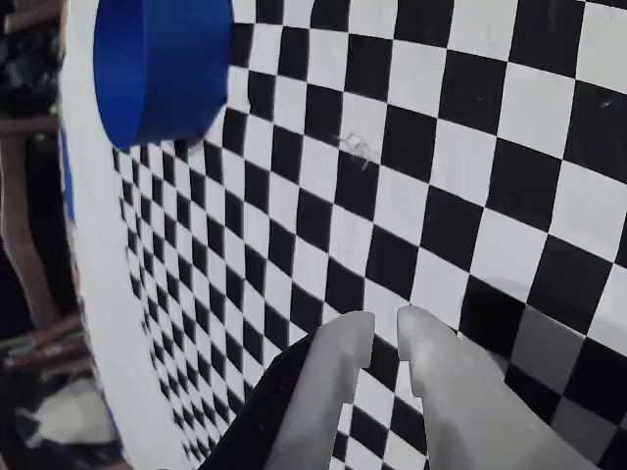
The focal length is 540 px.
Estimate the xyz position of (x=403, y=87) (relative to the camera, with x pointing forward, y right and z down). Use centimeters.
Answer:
(15.4, 1.5, -4.3)

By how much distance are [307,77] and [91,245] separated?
0.41 meters

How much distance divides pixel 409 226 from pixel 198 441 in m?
0.31

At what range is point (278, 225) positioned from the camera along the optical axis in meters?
0.22

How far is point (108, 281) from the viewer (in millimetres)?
471

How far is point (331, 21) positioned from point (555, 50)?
0.275ft

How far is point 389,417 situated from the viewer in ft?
0.64

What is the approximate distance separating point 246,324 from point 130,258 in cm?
18.3

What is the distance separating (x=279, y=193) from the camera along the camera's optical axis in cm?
21.3

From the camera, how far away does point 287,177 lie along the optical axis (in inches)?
8.15

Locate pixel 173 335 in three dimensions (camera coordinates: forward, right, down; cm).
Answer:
(35.5, -12.5, 7.3)

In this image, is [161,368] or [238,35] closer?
[238,35]

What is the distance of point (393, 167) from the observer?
0.541ft

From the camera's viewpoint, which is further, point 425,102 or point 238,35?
point 238,35

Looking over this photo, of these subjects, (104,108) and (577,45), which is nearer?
(577,45)

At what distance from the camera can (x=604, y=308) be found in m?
0.12

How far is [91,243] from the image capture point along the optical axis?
49.5 cm

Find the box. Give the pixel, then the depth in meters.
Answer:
(161, 70), 0.200 meters
